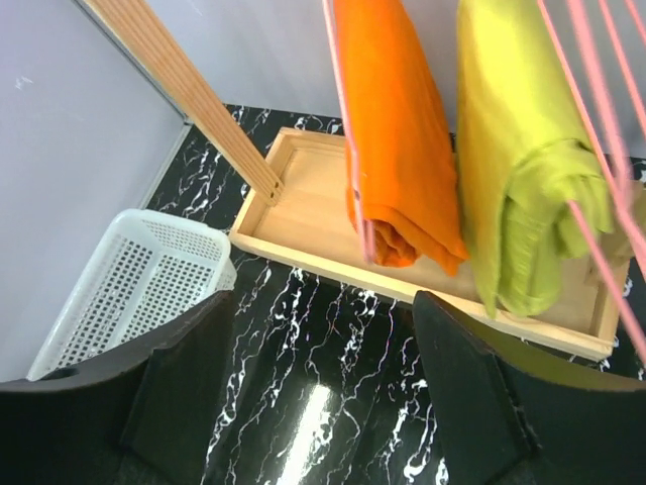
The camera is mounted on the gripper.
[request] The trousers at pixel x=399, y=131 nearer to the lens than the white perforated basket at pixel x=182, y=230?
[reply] yes
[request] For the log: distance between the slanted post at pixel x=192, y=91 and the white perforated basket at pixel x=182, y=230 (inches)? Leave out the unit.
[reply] 9.9
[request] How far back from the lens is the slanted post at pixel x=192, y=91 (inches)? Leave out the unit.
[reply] 19.4
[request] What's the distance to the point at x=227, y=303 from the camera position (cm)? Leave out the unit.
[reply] 13.6
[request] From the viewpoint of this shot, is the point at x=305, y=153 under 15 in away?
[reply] no
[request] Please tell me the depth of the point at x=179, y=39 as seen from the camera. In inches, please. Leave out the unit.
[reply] 28.8
